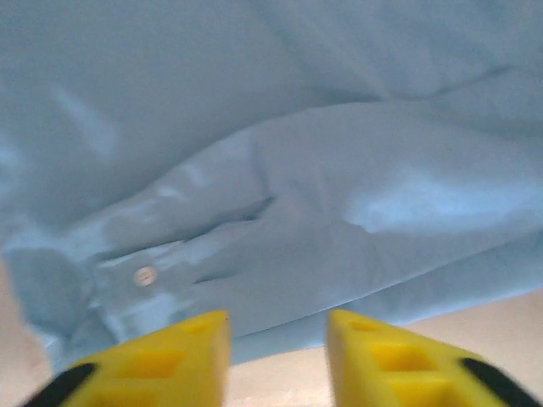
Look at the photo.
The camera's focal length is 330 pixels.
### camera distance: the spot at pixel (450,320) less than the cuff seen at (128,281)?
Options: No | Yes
No

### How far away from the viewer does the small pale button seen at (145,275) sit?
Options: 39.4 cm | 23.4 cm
23.4 cm

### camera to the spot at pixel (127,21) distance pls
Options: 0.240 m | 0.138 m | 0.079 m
0.240 m

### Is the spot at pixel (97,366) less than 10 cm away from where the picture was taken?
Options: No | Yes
Yes

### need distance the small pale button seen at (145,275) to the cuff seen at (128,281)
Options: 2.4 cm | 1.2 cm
1.2 cm

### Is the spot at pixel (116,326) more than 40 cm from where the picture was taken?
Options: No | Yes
No

